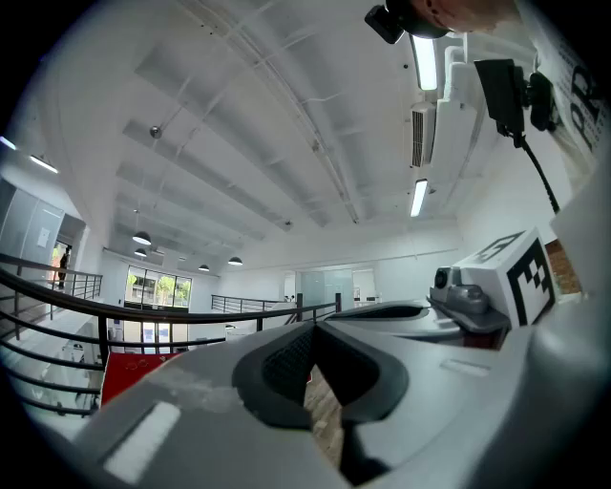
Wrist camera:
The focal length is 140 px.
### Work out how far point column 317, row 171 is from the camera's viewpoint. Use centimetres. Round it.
Roughly 287 cm.

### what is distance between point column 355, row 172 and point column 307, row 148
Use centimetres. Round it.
109 cm or so.

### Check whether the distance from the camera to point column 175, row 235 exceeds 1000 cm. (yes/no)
no

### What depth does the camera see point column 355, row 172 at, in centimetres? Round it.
About 273 cm from the camera.

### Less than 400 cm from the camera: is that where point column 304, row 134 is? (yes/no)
yes

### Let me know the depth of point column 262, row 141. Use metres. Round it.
2.20 m from the camera.

